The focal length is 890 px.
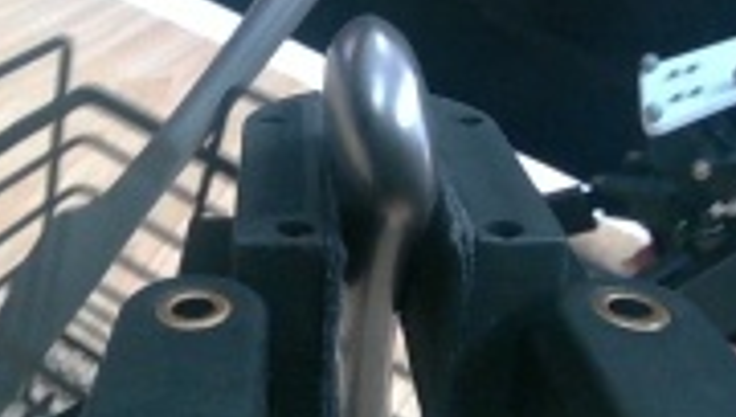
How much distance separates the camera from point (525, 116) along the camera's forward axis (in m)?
1.31

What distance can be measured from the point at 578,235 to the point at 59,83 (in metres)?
0.28

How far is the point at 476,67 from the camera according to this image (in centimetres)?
130.8

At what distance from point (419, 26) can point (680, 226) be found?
3.226 feet

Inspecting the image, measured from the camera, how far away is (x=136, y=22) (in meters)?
0.53

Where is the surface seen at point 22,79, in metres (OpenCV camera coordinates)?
(-0.183, -0.068, 0.450)

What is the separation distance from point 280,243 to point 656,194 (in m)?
0.34

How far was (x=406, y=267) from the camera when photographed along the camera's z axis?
92mm

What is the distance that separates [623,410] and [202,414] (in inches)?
1.15

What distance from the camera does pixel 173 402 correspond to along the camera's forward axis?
0.06 metres

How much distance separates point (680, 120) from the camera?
0.34m

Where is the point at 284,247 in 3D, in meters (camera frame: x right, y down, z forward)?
(-0.008, 0.003, 0.079)

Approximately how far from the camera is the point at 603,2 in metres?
1.20

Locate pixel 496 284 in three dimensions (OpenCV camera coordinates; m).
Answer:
(0.011, 0.006, 0.080)

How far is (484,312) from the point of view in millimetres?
81

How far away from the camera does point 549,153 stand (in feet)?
4.33

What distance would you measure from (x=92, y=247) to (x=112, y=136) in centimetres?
22.9
